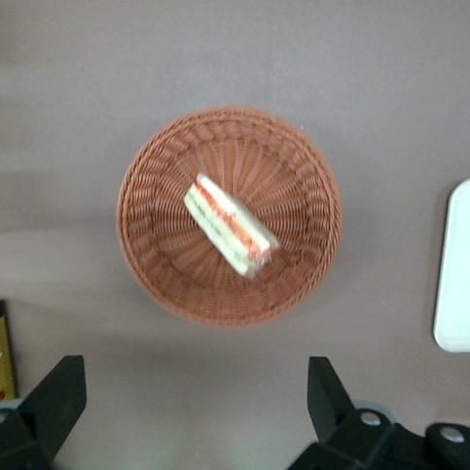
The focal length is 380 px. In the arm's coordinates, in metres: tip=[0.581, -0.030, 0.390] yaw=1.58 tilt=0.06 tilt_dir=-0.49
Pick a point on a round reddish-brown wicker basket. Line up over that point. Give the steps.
Round reddish-brown wicker basket: at (304, 255)
Going straight down, the gripper lands at: (222, 230)
Gap right in the picture ≈ 0.112 m
Gap up in the picture ≈ -0.050 m
Picture right, in the arm's axes = (cos(yaw), sin(yaw)) = (cos(1.58), sin(1.58)) = (-0.009, 1.000)
Picture up, in the arm's axes = (-sin(yaw), cos(yaw)) = (-1.000, -0.009)
Move = gap right × picture right + gap up × picture up = 0.112 × (-0.009, 1.000) + (-0.050) × (-1.000, -0.009) = (0.049, 0.112) m
Target = tip + move = (0.581, -0.030) + (0.049, 0.112) = (0.630, 0.082) m
Length of the move = √(0.049² + 0.112²) = 0.122 m
Lined up already (within 0.02 m)? 0.122 ≥ 0.02, so no
